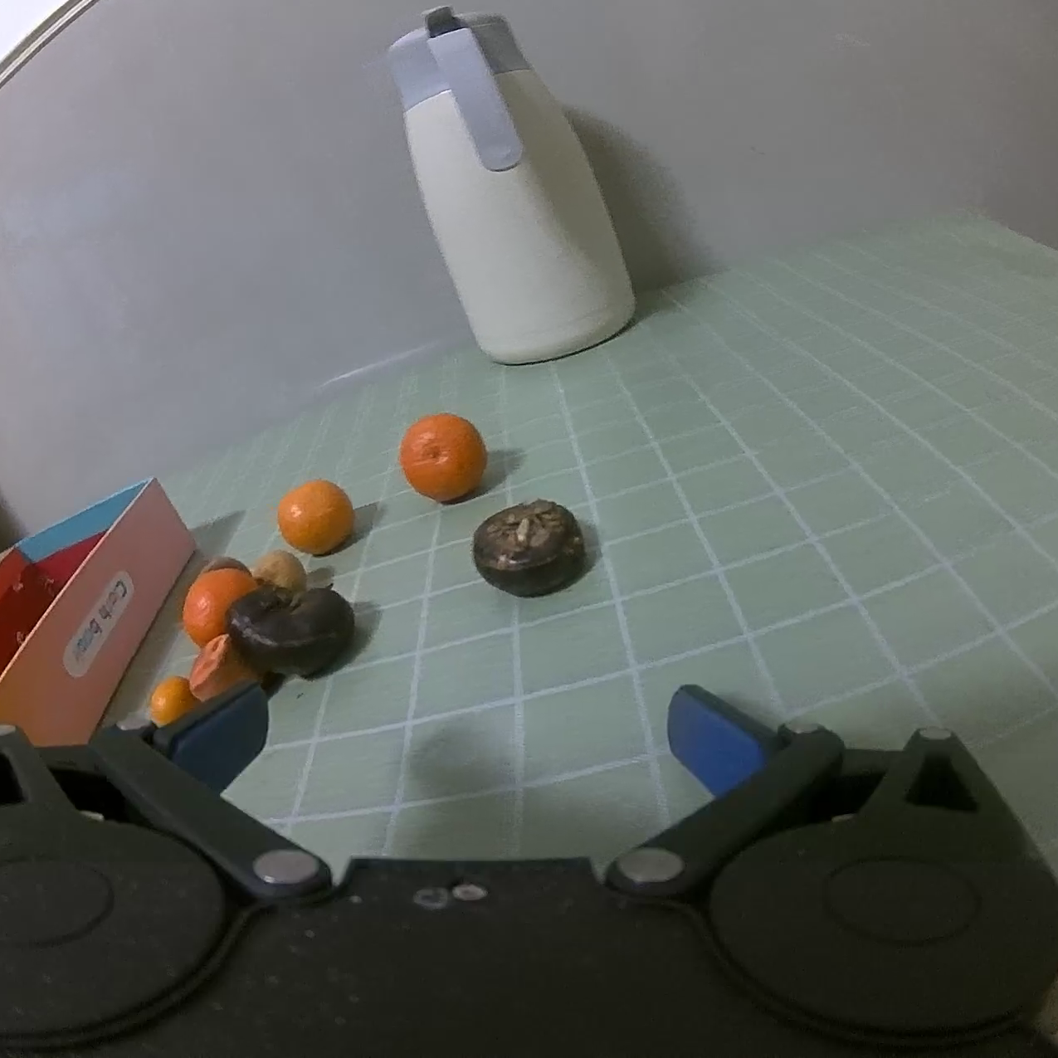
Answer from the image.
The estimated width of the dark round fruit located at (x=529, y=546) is 4.1 cm.
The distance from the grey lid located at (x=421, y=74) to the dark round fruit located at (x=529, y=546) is 34.2 cm.
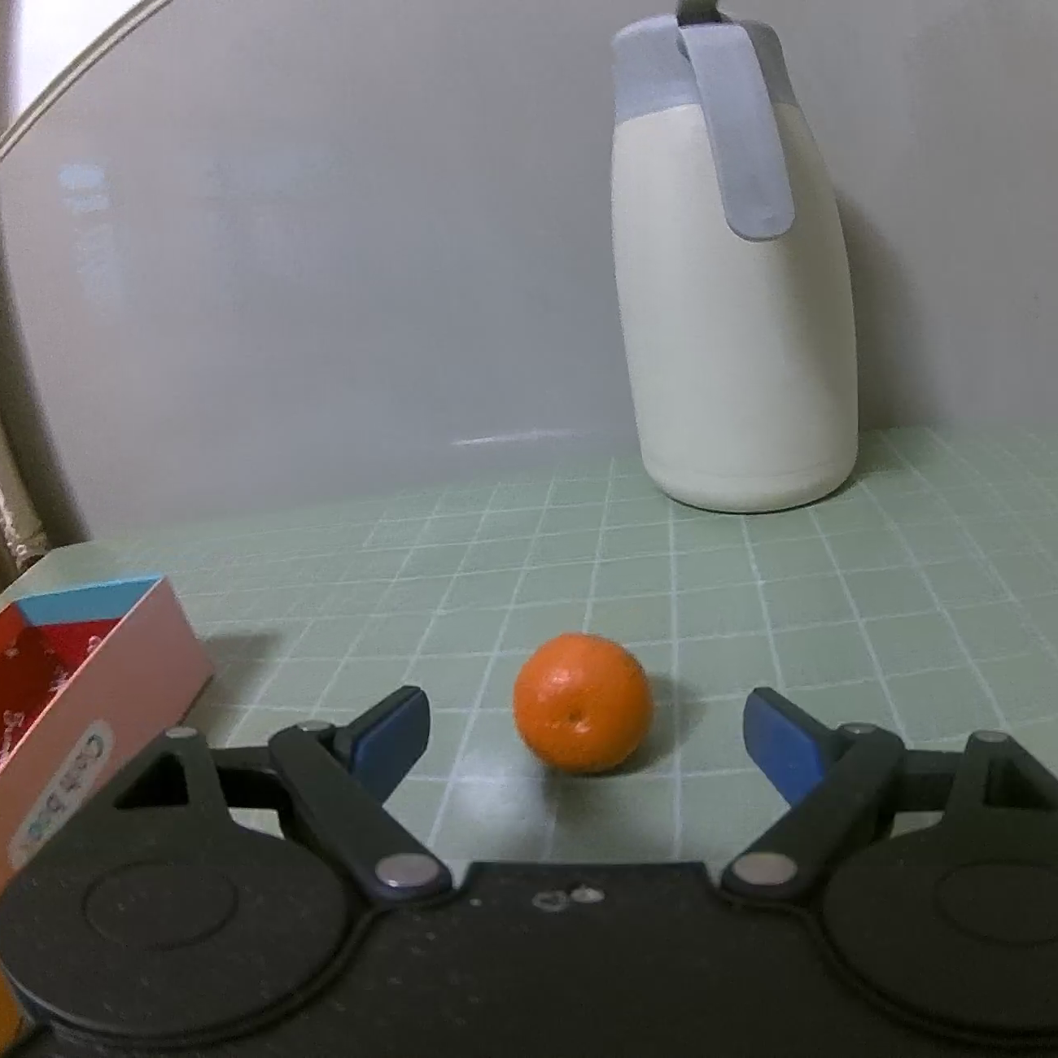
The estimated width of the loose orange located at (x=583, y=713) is 4.1 cm.
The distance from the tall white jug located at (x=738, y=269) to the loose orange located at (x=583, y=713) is 20.1 cm.
